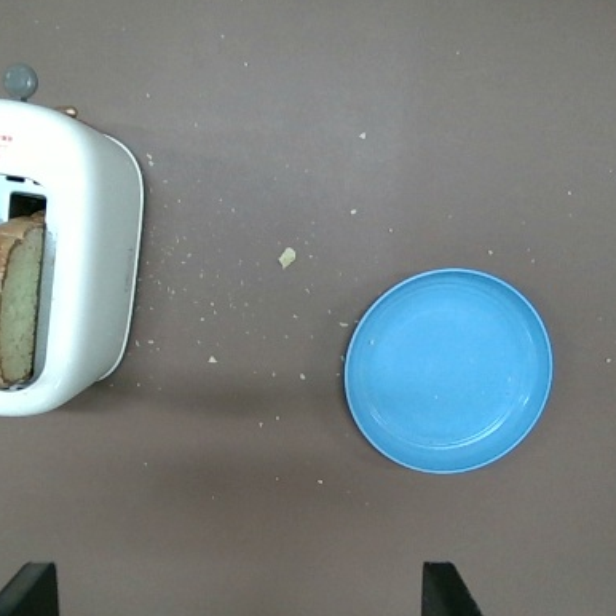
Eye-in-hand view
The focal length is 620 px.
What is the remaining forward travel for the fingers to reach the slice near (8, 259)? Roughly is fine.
Along where the gripper points, the separation between its tips and the slice near (8, 259) is 21cm.

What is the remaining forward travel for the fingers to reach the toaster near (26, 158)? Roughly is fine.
Along where the gripper points, the separation between its tips and the toaster near (26, 158) is 26cm.

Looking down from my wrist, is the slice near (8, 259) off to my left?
Yes

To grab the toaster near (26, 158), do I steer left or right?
In the photo, the toaster near (26, 158) is found to the left of the gripper.

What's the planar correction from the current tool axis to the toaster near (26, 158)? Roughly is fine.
To center the toaster near (26, 158) on the tool axis, the gripper moves 16cm left and 16cm up.

